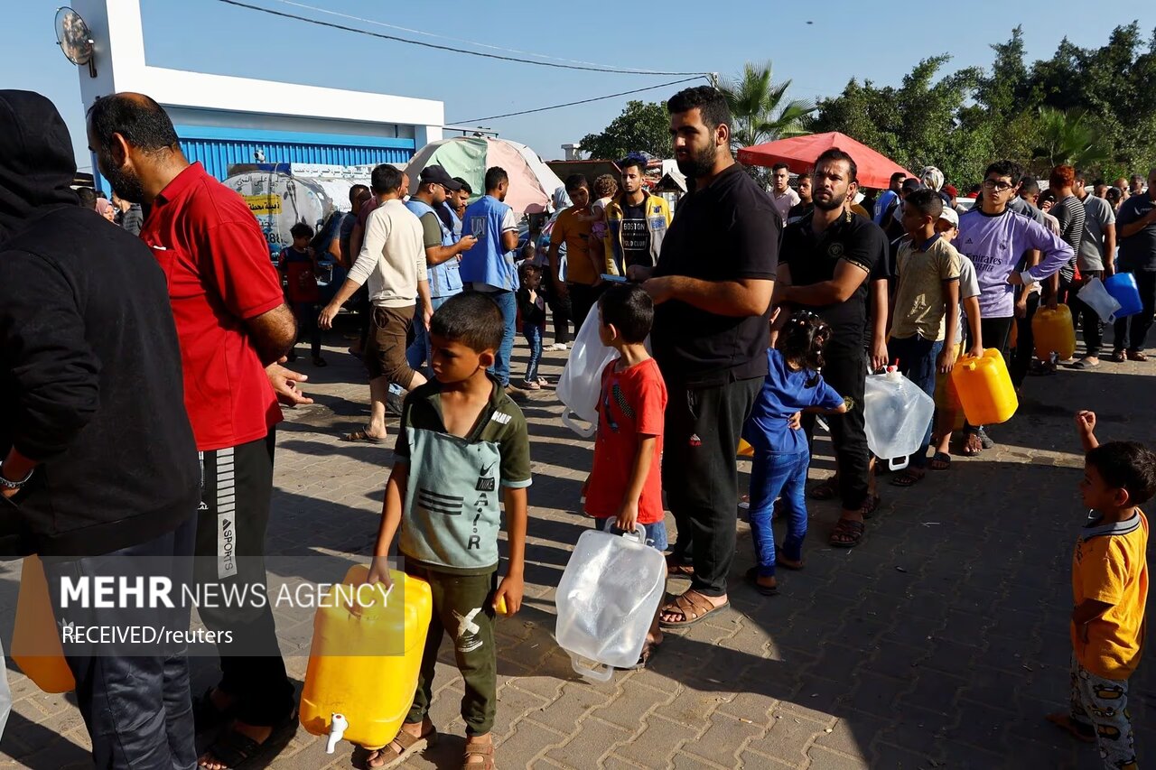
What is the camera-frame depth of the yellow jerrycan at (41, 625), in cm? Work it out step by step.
Edges: (24, 558), (61, 693)
Physical size across the line of sight ≈ 37.8 cm
Size in the image = √((61 − 24)² + (693 − 558)²) = 140 px
Focal length ≈ 850 px
Distance from the camera = focal length × physical size / size in the image = 850 × 37.8 / 140 = 229.5 cm
